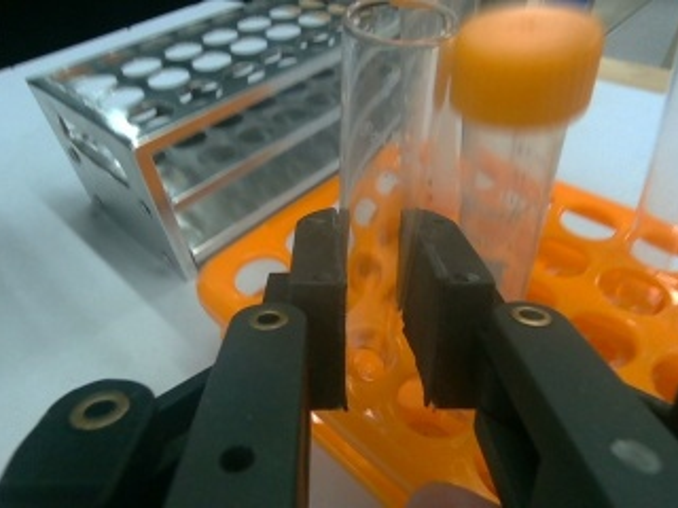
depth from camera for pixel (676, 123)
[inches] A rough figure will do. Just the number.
5
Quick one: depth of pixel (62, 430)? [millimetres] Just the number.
55
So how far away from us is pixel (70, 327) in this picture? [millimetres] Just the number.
201
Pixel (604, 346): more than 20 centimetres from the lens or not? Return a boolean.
false
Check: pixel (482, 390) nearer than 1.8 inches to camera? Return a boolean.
false
